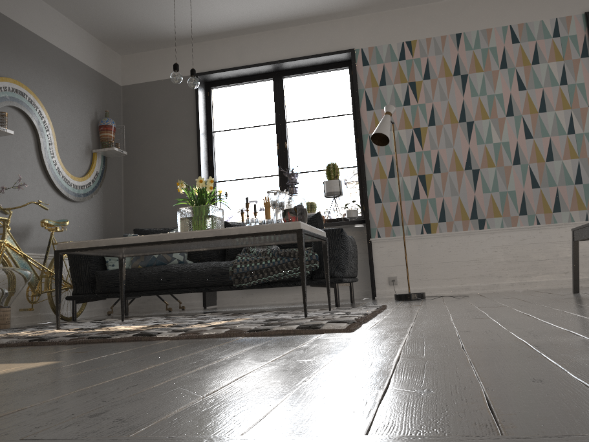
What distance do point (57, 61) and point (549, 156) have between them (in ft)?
15.9

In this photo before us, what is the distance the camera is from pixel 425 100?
5.80 m

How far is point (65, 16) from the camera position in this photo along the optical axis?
5.65m

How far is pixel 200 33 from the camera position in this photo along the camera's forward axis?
6226 mm

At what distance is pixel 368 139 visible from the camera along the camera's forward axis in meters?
5.91

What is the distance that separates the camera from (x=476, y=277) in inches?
218

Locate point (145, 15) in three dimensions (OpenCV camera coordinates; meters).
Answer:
(-1.53, -2.10, 5.74)

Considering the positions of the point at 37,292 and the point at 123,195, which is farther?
the point at 123,195

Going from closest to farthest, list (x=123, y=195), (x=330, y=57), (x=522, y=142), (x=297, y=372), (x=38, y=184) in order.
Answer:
(x=297, y=372) → (x=38, y=184) → (x=522, y=142) → (x=330, y=57) → (x=123, y=195)

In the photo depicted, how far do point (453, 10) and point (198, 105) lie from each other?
115 inches

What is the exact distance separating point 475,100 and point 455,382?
513cm

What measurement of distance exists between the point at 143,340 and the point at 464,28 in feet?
15.8

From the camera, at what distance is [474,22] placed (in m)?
5.76

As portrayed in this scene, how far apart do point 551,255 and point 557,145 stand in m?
1.05

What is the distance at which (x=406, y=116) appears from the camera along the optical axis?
19.1ft

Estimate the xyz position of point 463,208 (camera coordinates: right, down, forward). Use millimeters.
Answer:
(1654, -123, 5624)

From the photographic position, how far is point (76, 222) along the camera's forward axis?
221 inches

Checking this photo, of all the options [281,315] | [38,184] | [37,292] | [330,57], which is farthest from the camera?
[330,57]

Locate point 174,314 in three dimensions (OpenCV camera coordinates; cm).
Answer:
(-106, 82, 513)

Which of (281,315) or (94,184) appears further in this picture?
(94,184)

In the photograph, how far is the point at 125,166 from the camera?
257 inches

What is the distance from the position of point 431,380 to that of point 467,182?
4.86 meters

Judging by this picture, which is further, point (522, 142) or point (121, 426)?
point (522, 142)
